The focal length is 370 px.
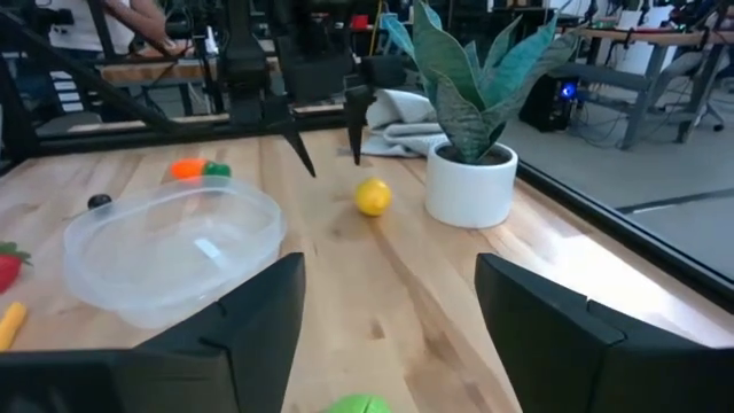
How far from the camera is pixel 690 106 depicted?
113.73 inches

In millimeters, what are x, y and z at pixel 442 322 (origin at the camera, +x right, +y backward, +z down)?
(61, -295, 94)

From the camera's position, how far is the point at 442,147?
439mm

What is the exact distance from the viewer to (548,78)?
3075 mm

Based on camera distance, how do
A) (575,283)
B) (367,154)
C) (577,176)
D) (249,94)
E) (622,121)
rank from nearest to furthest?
(575,283) < (249,94) < (367,154) < (577,176) < (622,121)

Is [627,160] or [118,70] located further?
[627,160]

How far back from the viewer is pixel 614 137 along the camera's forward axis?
299.3 centimetres

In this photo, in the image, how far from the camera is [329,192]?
1.636 ft

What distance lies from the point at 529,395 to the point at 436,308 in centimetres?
23.5

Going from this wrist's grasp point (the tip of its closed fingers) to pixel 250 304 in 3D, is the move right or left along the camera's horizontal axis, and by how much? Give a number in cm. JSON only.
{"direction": "left", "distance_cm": 3.3}

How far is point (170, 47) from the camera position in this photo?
1.703m

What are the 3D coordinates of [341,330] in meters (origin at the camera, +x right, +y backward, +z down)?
(-0.019, -0.289, 0.098)

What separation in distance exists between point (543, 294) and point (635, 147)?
3.403 metres

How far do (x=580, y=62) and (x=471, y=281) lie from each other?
3.719 m

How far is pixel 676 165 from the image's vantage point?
248.1cm

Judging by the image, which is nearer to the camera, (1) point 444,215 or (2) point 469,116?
(2) point 469,116

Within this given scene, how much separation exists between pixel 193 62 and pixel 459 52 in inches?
61.50

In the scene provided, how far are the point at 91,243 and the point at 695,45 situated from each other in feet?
11.846

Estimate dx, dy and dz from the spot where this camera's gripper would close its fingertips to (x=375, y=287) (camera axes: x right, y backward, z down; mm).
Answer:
(-1, -224, 55)

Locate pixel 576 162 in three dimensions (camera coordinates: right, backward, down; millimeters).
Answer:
(1460, -2562, -293)

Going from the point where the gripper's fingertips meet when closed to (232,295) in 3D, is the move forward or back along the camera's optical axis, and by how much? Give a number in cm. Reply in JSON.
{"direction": "back", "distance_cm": 3.2}

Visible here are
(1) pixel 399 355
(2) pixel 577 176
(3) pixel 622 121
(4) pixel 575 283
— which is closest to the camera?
(1) pixel 399 355

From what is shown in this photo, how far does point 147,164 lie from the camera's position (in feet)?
1.929

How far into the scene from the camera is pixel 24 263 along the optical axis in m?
0.364

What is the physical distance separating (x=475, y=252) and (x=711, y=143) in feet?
11.759

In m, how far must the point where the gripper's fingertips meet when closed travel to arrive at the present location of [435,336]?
0.198

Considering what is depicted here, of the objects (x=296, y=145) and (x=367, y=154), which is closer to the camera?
(x=296, y=145)
